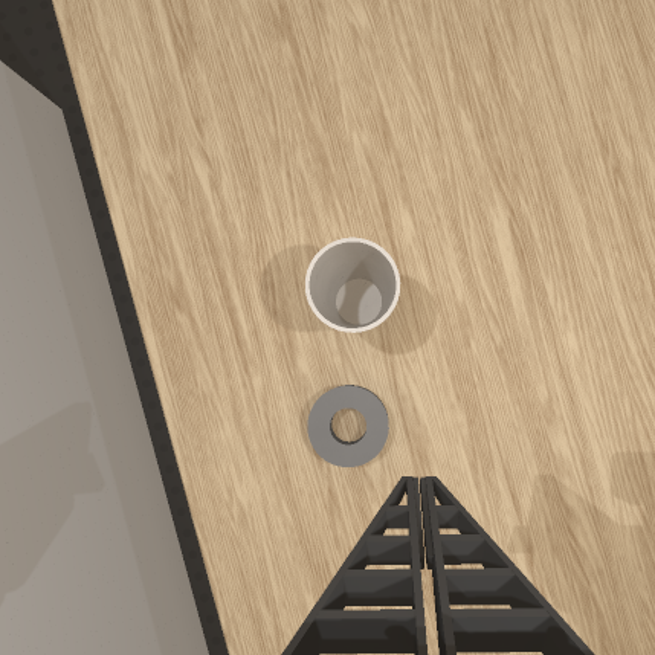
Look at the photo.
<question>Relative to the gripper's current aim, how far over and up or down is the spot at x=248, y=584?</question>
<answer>133 millimetres to the left / 296 millimetres down</answer>
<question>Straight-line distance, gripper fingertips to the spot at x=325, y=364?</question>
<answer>~318 millimetres</answer>
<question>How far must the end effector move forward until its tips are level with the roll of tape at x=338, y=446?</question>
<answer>~232 millimetres</answer>
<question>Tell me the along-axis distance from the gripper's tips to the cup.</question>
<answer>~317 millimetres</answer>
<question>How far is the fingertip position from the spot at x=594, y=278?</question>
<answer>~377 millimetres</answer>
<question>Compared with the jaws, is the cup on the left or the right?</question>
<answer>left</answer>
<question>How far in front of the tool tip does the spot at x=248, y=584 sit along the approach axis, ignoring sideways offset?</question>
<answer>~184 millimetres</answer>
